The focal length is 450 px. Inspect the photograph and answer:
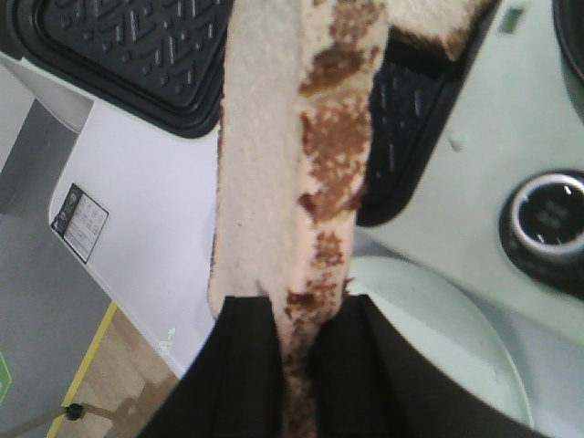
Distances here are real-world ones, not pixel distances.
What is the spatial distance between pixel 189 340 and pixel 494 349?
246 millimetres

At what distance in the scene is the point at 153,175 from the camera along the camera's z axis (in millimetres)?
473

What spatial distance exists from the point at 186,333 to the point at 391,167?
24.3 centimetres

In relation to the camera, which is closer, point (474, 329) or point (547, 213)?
point (547, 213)

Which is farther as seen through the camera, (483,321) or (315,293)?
(483,321)

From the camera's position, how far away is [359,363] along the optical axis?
9.1 centimetres

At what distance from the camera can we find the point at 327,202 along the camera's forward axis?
0.089 meters

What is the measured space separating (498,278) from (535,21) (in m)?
0.122

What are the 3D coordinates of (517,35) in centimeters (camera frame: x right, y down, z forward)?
(10.6, -8.3, 21.5)

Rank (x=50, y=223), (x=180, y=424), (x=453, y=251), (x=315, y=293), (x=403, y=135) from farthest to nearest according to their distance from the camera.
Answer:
(x=50, y=223), (x=403, y=135), (x=453, y=251), (x=315, y=293), (x=180, y=424)

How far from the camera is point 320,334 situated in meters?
0.100

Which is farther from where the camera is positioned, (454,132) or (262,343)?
(454,132)

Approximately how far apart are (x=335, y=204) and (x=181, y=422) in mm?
48

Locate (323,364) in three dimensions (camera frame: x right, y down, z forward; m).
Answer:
(0.006, 0.033, 0.096)

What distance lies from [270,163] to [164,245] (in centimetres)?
35.4

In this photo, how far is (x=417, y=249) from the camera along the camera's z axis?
0.726ft

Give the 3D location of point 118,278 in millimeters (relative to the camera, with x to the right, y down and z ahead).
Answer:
(-185, 72, 468)

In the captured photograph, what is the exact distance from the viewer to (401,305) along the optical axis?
27.5cm

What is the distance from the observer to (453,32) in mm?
237

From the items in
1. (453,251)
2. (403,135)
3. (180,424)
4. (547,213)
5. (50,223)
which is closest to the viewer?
(180,424)

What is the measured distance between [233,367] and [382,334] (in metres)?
0.032

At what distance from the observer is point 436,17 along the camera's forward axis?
24.5 centimetres

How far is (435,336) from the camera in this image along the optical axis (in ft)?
0.846
